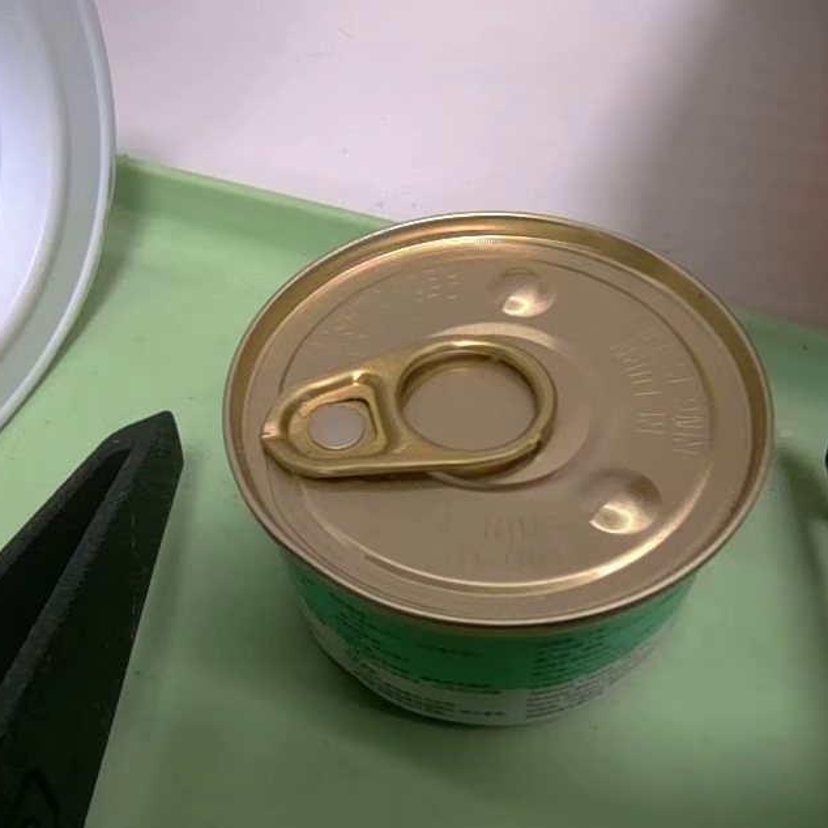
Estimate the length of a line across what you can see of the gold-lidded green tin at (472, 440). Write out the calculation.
True span ≈ 6.2 cm
Opposite edges: (273, 297), (684, 592)
Span in the image = √((684 − 273)² + (592 − 297)²) = 506 px
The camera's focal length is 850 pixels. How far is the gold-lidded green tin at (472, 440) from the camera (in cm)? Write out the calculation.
Distance = focal length × true span / span in the image = 850 × 6.2 / 506 = 10.4 cm
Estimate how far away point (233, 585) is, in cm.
13.7
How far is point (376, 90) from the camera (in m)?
0.236
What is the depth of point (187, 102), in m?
0.237
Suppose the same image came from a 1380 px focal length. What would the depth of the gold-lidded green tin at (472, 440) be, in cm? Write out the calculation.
Distance = focal length × true span / span in the image = 1380 × 6.2 / 506 = 16.9 cm
